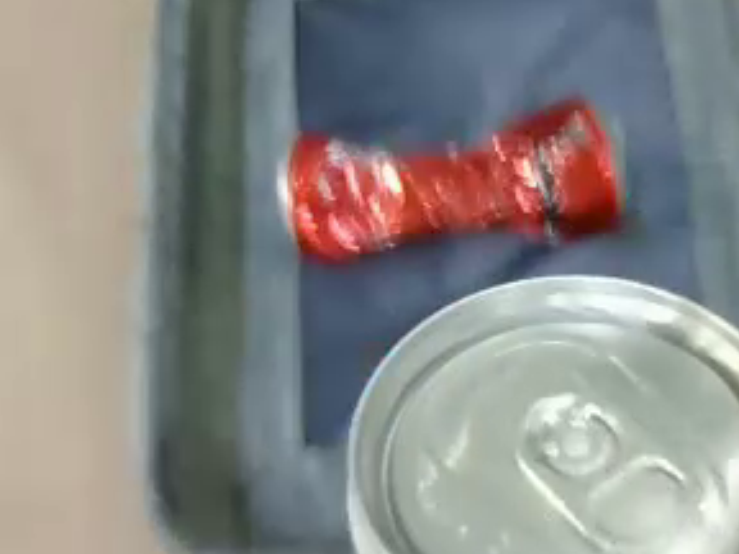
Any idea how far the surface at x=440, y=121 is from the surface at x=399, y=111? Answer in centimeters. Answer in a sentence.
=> Taking depth into account, the surface at x=440, y=121 and the surface at x=399, y=111 are 1.9 cm apart.
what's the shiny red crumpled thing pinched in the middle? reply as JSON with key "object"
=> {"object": "crushed drink can"}
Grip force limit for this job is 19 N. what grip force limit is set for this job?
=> The grip force limit is 19 N.
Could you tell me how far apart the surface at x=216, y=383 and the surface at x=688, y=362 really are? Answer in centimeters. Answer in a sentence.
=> The surface at x=688, y=362 lies at a distance from the surface at x=216, y=383 of about 27.2 cm.
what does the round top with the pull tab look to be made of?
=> It looks like thin shiny metal, probably aluminum.
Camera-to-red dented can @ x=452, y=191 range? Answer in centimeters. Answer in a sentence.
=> Looking through the camera, the red dented can @ x=452, y=191 is about 33.1 cm away.
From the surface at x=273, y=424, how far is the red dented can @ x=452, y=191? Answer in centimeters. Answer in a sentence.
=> Measured point to point, the surface at x=273, y=424 and the red dented can @ x=452, y=191 are 11.9 cm apart.
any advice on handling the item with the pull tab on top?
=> Keep it upright and grip the sides lightly so they don't buckle, since it looks unopened.
